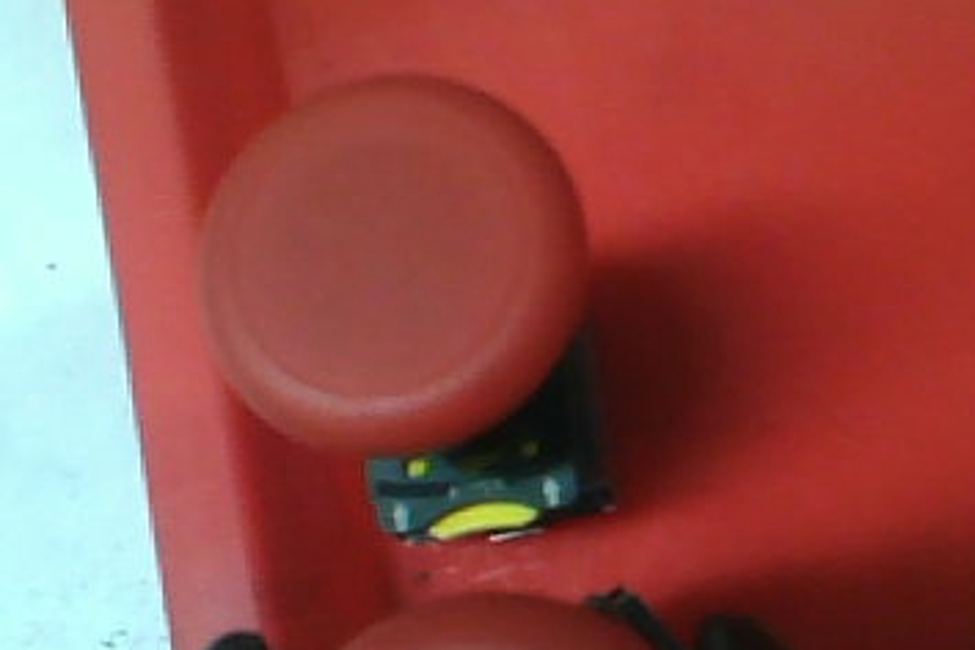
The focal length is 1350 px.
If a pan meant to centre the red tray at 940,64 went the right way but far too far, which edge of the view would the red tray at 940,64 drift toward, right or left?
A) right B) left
B)
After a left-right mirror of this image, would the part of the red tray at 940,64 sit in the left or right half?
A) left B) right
A)
